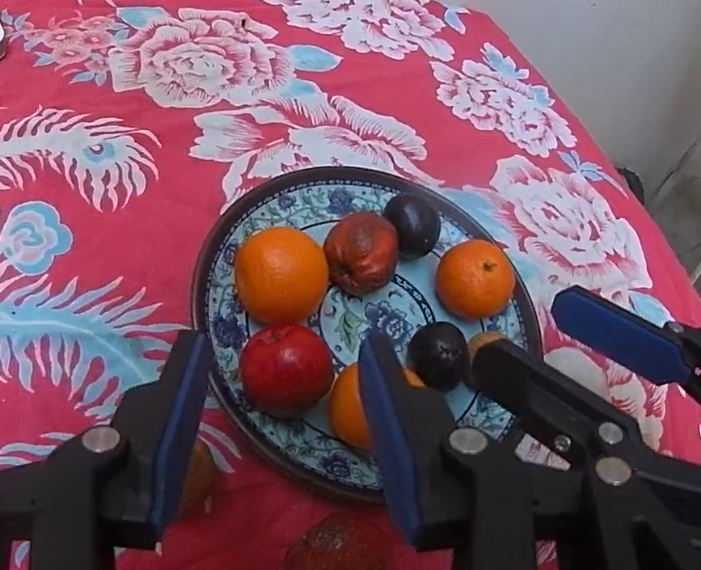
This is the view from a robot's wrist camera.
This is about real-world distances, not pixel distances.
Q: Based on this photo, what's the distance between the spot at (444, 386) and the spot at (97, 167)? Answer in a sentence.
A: The direct distance between the spot at (444, 386) and the spot at (97, 167) works out to 174 millimeters.
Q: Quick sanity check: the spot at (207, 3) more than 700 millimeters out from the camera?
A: No.
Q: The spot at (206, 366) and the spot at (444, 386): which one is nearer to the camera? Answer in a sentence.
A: Of the spot at (206, 366) and the spot at (444, 386), nearest the camera position is the spot at (206, 366).
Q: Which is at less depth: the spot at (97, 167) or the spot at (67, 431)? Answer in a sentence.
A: The spot at (97, 167) and the spot at (67, 431) differ in depth, and the closer of them is the spot at (67, 431).
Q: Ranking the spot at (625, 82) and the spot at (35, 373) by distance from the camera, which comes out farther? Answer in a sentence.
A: Given the spot at (625, 82) and the spot at (35, 373), the farther one from the lens is the spot at (625, 82).
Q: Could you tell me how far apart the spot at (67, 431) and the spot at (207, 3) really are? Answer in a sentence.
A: A straight line from the spot at (67, 431) to the spot at (207, 3) would be 295 millimeters long.
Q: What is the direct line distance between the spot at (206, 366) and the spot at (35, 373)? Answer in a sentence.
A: The vector from the spot at (206, 366) to the spot at (35, 373) has a length of 85 millimeters.
